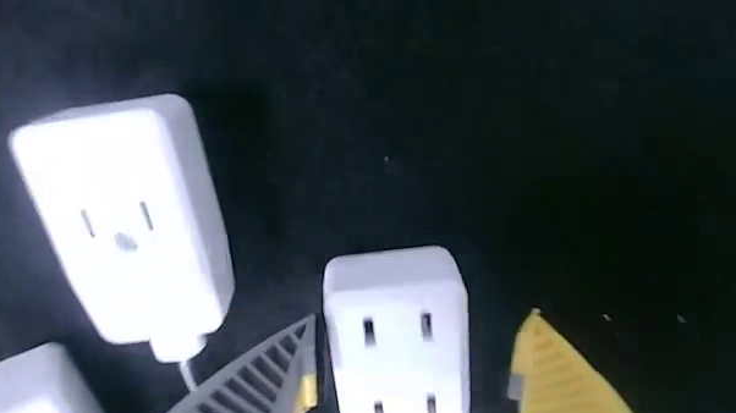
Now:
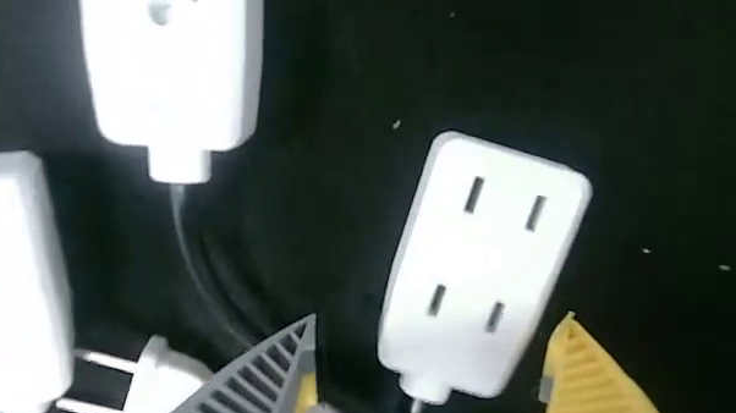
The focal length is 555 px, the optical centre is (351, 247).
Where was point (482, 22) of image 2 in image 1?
[413, 162]
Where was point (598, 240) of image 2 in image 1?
[560, 320]
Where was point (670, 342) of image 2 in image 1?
[643, 390]
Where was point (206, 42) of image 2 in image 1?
[171, 257]
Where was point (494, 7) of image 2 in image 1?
[421, 148]
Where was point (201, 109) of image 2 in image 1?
[181, 307]
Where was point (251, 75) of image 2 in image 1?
[217, 263]
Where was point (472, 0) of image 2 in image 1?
[400, 146]
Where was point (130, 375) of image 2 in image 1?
out of view
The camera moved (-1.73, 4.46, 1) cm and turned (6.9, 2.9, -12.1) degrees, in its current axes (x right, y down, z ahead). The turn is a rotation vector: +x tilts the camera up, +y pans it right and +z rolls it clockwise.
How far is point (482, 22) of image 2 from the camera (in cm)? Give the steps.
Match in image 1: (413, 162)
Lens distortion: small
Without the rotation = (413, 162) rotated by (-6.9, -2.9, 12.1) degrees = (394, 241)
Parallax in y = 241 - 22 = 219 px
Pixels from centre = 241 - 247 = -6 px
Depth = (focal length × move down - pixels from centre × move ahead) / parallax = (555 × 4.46 - (-6) × 1) / 219 = (2475.3 - (-6)) / 219 = 2481.3 / 219 = 11.3 cm
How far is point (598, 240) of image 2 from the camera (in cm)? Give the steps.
Match in image 1: (560, 320)
Lens distortion: small
Without the rotation = (560, 320) rotated by (-6.9, -2.9, 12.1) degrees = (507, 427)
Parallax in y = 427 - 240 = 187 px
Pixels from centre = 427 - 247 = 180 px
Depth = (focal length × move down - pixels from centre × move ahead) / parallax = (555 × 4.46 - 180 × 1) / 187 = (2475.3 - 180) / 187 = 2295.3 / 187 = 12.3 cm
